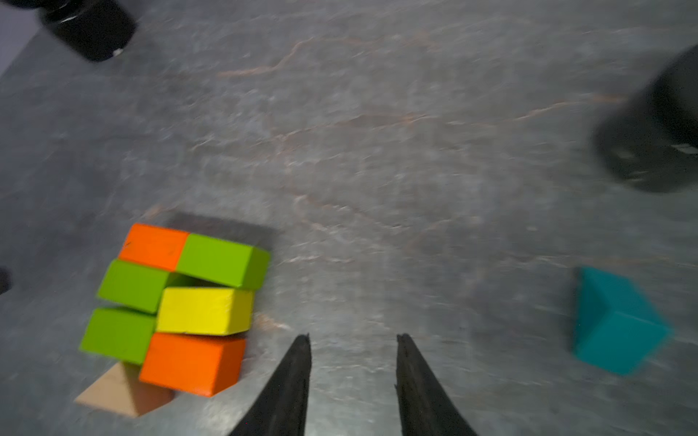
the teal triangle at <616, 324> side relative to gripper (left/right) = right
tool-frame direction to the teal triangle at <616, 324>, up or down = down
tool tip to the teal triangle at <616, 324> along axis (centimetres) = 4
